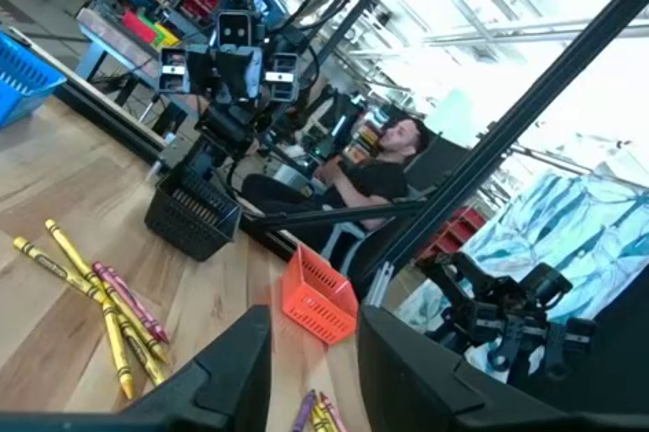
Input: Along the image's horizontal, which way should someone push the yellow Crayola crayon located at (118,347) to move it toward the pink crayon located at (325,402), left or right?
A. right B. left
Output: A
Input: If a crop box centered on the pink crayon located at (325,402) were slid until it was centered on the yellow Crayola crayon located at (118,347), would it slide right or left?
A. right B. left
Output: B
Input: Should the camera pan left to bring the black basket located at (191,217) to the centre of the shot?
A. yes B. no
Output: A
